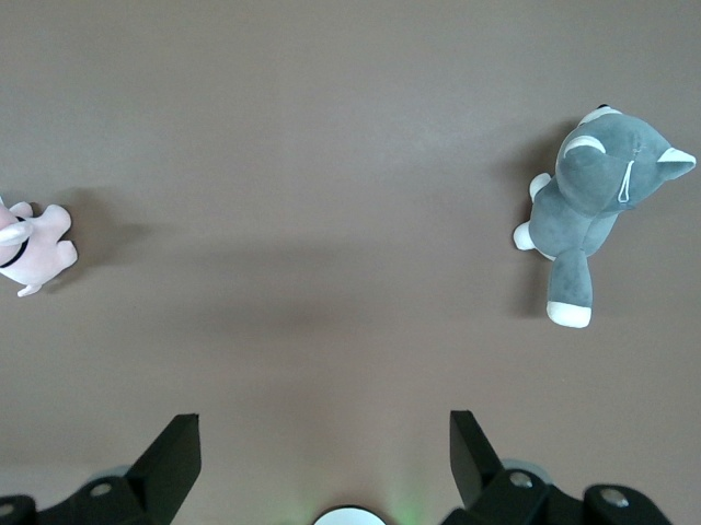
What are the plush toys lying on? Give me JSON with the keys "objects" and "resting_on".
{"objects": "plush toys", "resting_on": "a plain greyish-beige surface"}

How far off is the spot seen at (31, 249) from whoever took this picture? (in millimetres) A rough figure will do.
582mm.

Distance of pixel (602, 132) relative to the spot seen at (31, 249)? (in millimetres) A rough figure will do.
741mm.

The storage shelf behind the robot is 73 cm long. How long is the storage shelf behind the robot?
73 cm

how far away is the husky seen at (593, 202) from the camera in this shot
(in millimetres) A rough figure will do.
491mm.

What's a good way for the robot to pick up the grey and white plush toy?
Grip it gently around the middle of its soft body and lift, avoiding pulling on its limbs or ears.

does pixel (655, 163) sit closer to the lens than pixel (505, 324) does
Yes.

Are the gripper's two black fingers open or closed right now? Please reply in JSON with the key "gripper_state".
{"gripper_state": "open"}

